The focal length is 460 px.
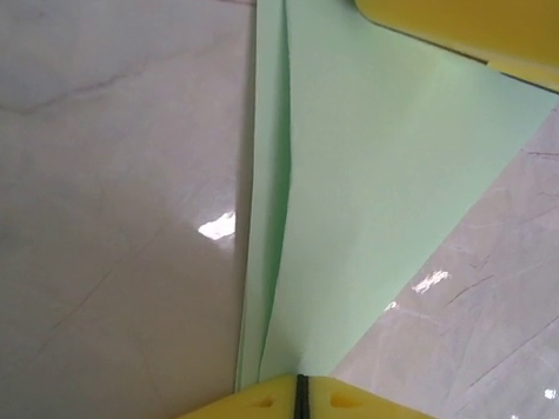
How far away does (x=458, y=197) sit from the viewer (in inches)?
4.09

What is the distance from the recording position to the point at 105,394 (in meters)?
0.07

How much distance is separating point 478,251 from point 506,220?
0.01 m

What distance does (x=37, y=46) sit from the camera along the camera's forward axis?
0.05 metres

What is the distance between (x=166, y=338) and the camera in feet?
0.24

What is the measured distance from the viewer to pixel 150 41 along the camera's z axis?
0.193 feet

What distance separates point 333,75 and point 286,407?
2.15 inches

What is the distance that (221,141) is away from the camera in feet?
0.22

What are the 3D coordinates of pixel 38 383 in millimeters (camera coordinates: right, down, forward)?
(-33, 24, 63)

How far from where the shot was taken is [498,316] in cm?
13.3

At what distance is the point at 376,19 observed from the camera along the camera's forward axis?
0.07 metres

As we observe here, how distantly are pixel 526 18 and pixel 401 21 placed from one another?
0.058 ft

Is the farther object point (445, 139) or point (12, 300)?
point (445, 139)

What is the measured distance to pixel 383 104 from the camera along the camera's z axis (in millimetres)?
83

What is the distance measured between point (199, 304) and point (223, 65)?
0.120ft

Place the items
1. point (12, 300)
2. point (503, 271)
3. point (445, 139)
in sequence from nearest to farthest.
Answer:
1. point (12, 300)
2. point (445, 139)
3. point (503, 271)

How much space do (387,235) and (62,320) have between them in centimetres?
6.1

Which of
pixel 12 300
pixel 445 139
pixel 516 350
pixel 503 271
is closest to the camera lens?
pixel 12 300

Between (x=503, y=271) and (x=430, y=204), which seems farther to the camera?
(x=503, y=271)

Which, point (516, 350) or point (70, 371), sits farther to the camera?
point (516, 350)

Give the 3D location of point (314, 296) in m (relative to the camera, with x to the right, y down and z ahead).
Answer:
(0.007, 0.017, 0.088)

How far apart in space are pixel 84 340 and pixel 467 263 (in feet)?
0.29

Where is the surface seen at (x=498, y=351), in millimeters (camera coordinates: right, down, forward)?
(68, 44, 140)
